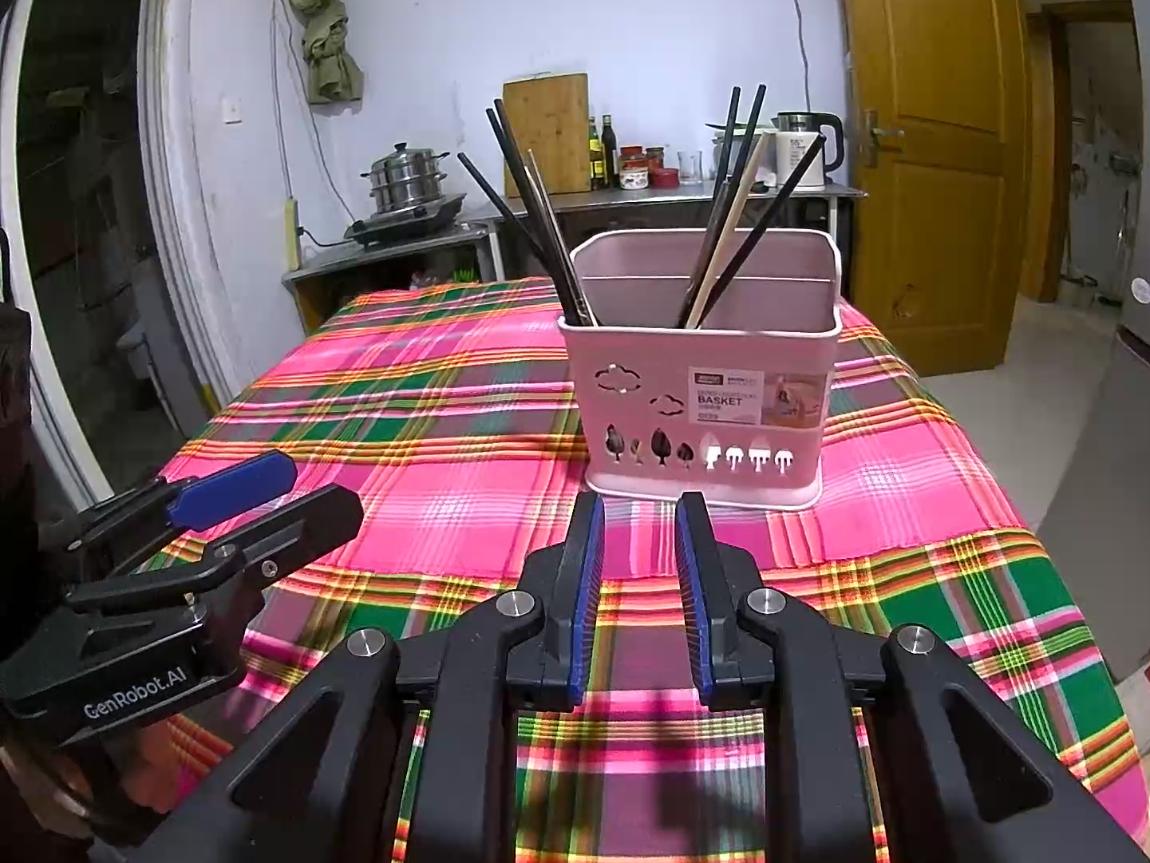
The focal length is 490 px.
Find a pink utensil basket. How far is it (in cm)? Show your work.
Location: (703, 393)
Opposite edges: (570, 369), (831, 369)
Size in the image = 831 - 570 = 261 px
Real size ≈ 13.6 cm
Depth = focal length * real size / size in the image = 490 * 13.6 / 261 = 25.5 cm
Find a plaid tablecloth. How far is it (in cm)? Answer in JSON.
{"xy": [448, 409], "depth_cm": 40.5}
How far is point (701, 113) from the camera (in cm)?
155.1
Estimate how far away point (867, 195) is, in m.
1.254
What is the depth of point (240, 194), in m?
1.024
